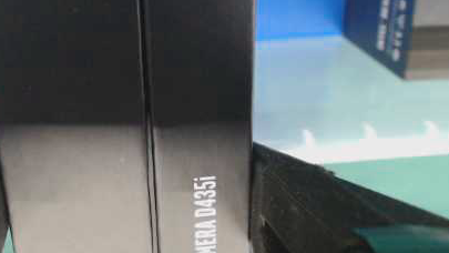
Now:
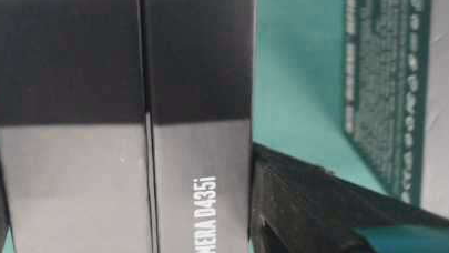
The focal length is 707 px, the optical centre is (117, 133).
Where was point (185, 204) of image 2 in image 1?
moved
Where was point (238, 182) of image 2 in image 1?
moved
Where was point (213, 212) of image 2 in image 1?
moved
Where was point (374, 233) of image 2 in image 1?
on the gripper
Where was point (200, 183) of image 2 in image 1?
moved
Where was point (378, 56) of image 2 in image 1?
out of view
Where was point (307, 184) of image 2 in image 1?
on the gripper
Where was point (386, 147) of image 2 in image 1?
out of view
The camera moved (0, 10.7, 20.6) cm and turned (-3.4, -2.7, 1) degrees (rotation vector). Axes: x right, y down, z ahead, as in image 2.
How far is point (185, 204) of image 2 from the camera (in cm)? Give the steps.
In image 1: it moved, so can't triangulate
Estimated depth ≈ 14.7 cm
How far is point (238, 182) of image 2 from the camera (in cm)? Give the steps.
In image 1: it moved, so can't triangulate
Estimated depth ≈ 14.5 cm
